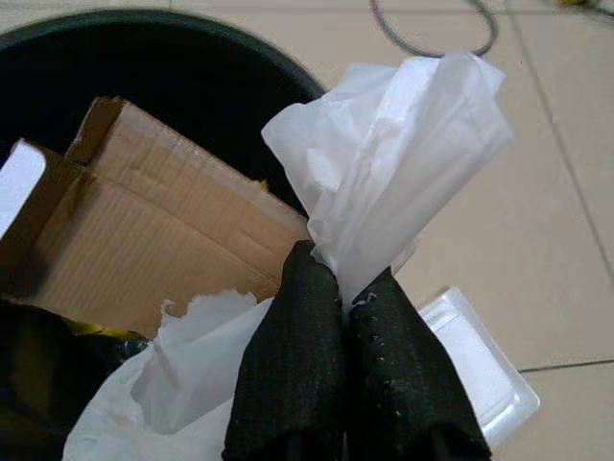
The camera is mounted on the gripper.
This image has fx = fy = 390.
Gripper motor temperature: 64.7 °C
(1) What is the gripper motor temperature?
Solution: 64.7 °C
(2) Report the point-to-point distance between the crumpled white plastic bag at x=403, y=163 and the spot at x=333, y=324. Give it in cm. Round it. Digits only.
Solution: 3
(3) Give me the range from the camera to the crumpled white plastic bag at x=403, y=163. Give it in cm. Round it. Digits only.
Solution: 7
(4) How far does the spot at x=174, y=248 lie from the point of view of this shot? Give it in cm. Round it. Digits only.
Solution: 27
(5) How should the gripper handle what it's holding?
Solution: Keep a steady pinch on the thin white material and move slowly so it doesn't slip or tear.
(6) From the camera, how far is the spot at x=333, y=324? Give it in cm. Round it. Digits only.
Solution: 6
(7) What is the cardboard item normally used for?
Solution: It is normally used for packing, storing or shipping goods.
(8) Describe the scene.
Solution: A gripper with two dark fingers is pinching a piece of thin, crumpled white material. Below it is a round black container holding an open piece of brown cardboard and more white material. A clear-edged white tray-like item and a dark cable lie on the pale tiled floor.
